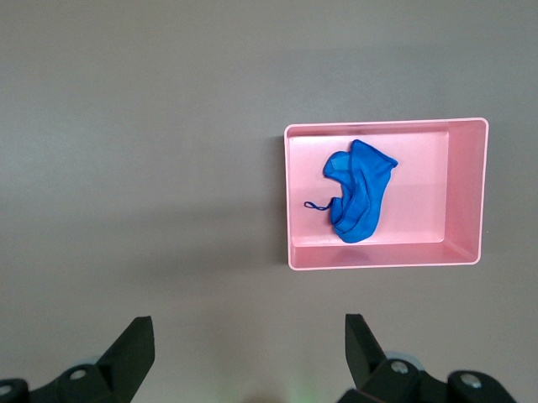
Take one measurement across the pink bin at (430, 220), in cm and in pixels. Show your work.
True size ≈ 33.4 cm
Edges: (287, 197), (483, 190)
Size in pixels = √((483 - 287)² + (197 - 190)²) = 196 px
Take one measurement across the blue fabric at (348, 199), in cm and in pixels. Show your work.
True size ≈ 16.8 cm
Edges: (333, 228), (376, 148)
Size in pixels = √((376 - 333)² + (228 - 148)²) = 91 px
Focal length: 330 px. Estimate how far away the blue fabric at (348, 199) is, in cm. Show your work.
Depth = focal length · true size / size in pixels = 330 · 16.8 / 91 = 60.9 cm
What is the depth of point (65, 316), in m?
0.685
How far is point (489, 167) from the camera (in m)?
0.615
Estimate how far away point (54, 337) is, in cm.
69.3
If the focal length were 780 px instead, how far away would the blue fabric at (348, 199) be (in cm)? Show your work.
Depth = focal length · true size / size in pixels = 780 · 16.8 / 91 = 144.0 cm
